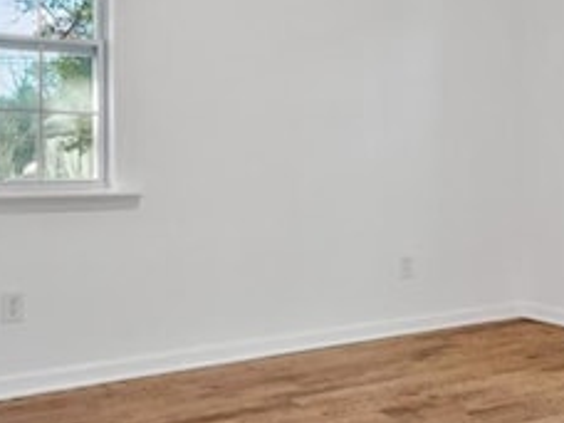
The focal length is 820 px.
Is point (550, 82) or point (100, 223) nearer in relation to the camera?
point (100, 223)

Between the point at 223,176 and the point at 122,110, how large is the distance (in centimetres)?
58

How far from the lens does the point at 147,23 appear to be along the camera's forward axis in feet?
12.4

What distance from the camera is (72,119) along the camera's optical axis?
371cm

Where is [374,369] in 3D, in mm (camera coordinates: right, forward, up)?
(436, 3771, -724)

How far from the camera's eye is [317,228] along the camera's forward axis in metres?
4.25

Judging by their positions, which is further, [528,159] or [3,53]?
[528,159]

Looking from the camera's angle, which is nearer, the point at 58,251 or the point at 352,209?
the point at 58,251

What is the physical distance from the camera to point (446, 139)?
4638 millimetres

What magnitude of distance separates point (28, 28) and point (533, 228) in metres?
3.03

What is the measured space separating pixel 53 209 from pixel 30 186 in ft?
0.43

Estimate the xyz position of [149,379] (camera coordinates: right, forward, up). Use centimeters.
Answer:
(-57, 372, -74)

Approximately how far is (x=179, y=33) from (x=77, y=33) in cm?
45

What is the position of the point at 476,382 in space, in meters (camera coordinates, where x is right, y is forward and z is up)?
(0.85, 3.52, -0.74)

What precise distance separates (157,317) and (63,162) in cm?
82

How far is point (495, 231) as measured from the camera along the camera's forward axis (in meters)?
4.83

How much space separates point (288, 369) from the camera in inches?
150

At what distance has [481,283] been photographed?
4.78 m

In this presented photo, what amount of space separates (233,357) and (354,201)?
3.39 ft

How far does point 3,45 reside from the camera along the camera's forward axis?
354 cm

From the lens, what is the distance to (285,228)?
4.16m
